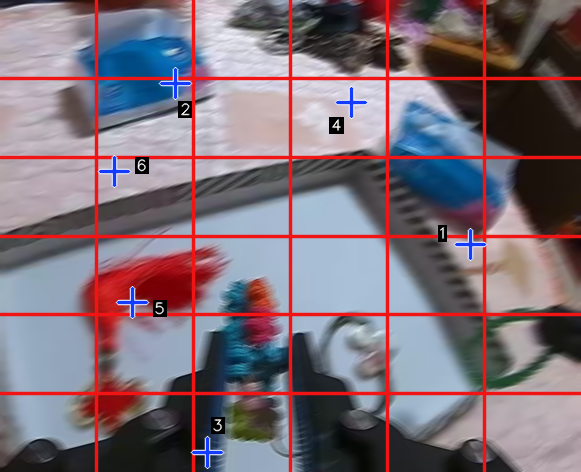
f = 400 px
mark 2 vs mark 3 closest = mark 3
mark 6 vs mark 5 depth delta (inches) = 2.7
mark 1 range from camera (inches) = 14.6
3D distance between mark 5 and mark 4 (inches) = 13.9
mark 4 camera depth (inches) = 18.4
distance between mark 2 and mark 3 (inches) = 14.6
